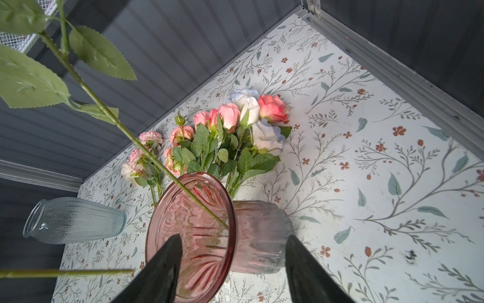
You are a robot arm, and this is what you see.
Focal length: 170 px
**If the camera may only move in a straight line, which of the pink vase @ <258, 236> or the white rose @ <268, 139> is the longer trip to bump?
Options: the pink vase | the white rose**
the white rose

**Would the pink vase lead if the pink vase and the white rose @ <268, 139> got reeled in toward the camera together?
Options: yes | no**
yes

